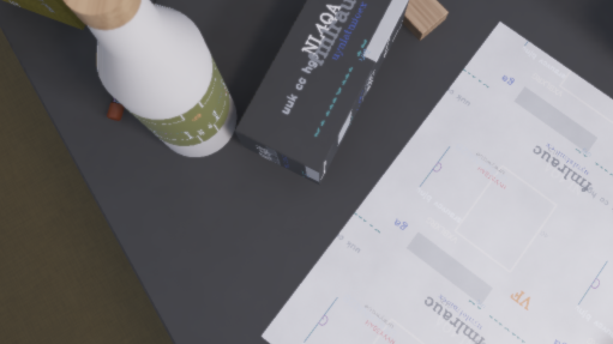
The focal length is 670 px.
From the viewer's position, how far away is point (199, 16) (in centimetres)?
51.7

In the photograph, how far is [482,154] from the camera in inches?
19.43

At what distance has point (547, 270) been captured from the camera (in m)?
0.48

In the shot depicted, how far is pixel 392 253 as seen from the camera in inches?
19.02

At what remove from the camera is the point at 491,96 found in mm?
501

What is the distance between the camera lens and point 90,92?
50.9 cm

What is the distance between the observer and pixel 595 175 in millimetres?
489

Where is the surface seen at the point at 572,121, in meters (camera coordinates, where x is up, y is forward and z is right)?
(0.038, 0.496, 0.200)

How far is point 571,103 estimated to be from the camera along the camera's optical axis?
0.50 metres

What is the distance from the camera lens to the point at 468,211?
48.7 centimetres
